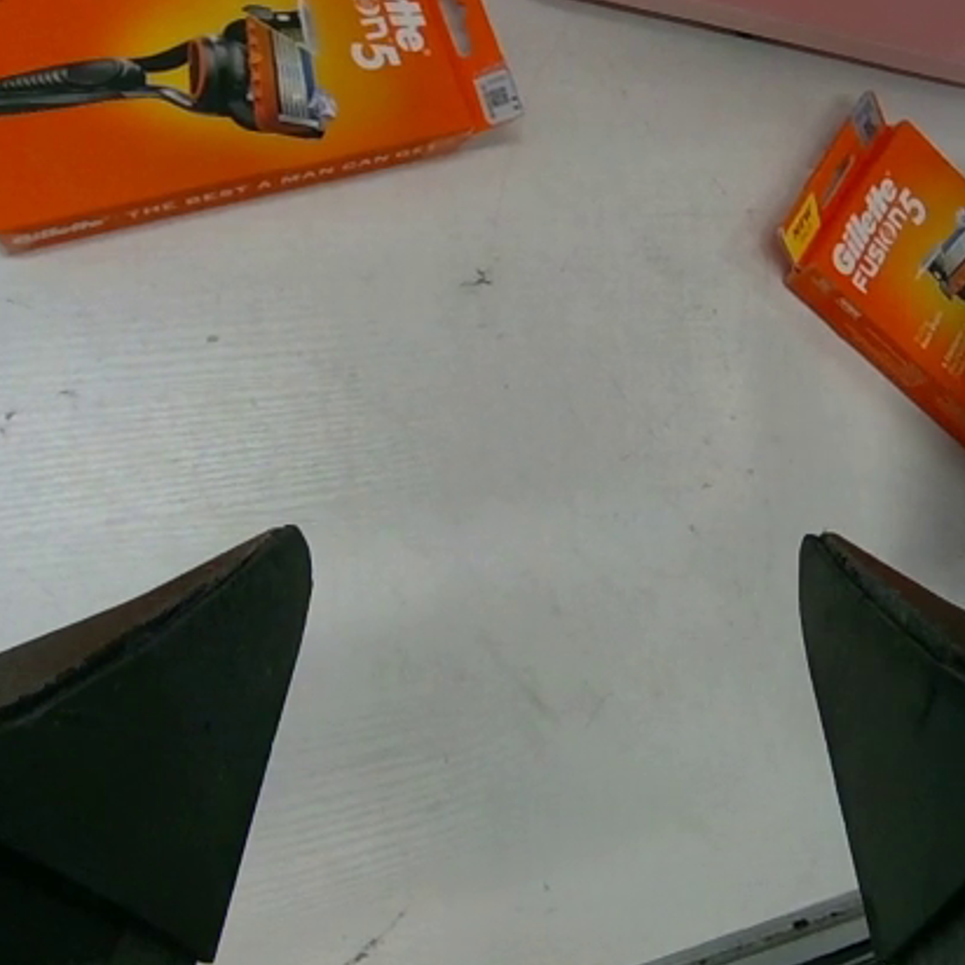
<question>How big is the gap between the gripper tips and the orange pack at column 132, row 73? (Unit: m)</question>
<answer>Distance is 0.27 m.</answer>
